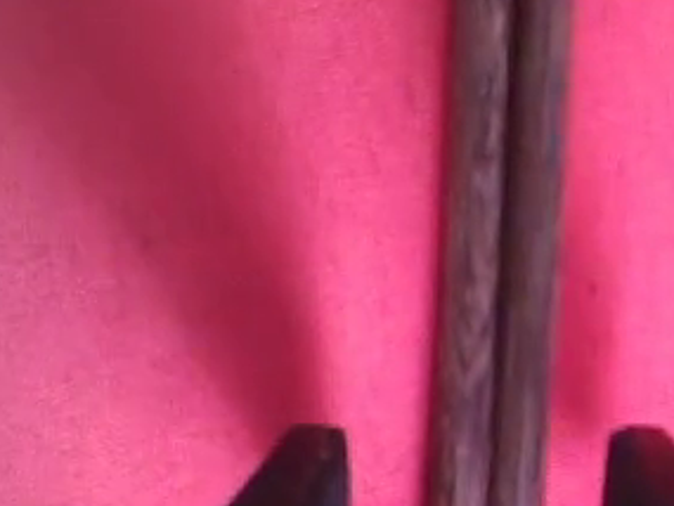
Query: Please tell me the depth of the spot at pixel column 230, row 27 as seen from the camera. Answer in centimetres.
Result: 13.0 centimetres.
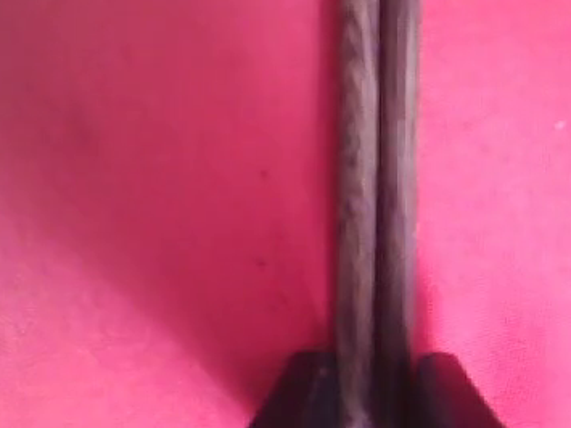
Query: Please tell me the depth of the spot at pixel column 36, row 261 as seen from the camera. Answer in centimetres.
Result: 12.4 centimetres.
